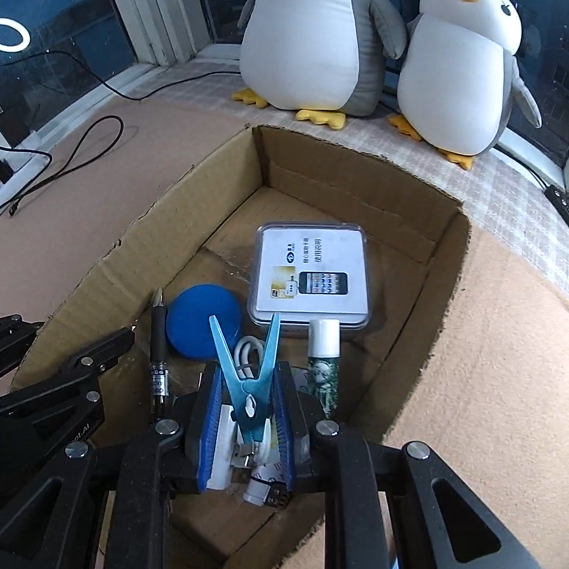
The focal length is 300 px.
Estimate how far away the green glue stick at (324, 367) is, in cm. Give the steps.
Real span ≈ 1.5 cm
Edges: (307, 367), (338, 368)
Apparent span = √((338 - 307)² + (368 - 367)²) = 31 px
Depth = focal length × real span / apparent span = 300 × 1.5 / 31 = 14.5 cm
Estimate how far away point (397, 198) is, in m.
0.17
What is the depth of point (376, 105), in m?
0.27
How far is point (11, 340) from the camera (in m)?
0.14
